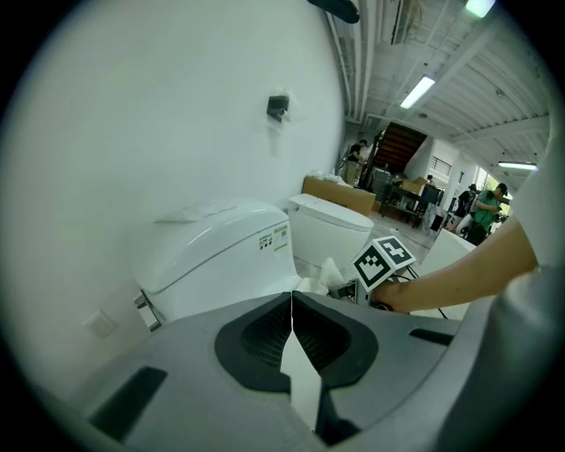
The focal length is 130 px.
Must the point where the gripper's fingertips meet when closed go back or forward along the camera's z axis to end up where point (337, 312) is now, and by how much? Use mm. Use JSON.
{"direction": "back", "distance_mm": 40}

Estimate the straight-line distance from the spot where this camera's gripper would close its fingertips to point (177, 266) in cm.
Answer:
16.5

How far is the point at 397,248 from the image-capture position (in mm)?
190

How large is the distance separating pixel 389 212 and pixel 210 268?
14.210ft

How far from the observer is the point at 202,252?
0.19 metres

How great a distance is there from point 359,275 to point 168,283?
0.974 feet

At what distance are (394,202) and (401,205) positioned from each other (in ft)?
0.70

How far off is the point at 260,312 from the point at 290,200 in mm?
972

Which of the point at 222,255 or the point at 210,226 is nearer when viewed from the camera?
the point at 210,226

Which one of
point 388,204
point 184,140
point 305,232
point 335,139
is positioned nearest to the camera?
point 184,140

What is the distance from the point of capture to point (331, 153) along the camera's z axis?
2.49 metres

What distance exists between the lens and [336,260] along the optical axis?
3.387 ft

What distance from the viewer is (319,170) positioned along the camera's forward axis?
1.50 m

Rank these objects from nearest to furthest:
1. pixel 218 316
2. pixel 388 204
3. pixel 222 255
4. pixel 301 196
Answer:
pixel 218 316
pixel 222 255
pixel 301 196
pixel 388 204

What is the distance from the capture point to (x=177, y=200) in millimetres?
375

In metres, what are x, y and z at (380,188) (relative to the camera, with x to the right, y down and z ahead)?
(2.711, -1.124, 3.320)

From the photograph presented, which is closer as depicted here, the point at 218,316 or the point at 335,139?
the point at 218,316

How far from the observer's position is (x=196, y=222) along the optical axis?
0.20 m

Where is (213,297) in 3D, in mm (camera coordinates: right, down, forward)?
(-134, 130, 212)

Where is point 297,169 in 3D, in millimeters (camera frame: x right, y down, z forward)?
(115, -564, 1226)

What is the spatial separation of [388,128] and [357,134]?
1221mm

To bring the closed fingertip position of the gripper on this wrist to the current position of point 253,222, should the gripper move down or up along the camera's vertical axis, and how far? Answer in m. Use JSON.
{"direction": "up", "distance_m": 0.065}

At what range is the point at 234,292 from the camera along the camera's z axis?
26.2 centimetres

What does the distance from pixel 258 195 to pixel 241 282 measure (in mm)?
613

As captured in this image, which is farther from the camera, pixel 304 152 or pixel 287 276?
pixel 304 152

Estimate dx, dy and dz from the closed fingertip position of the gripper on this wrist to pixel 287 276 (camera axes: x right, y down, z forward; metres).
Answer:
(-0.003, 0.123, 0.348)

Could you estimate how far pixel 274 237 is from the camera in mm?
360
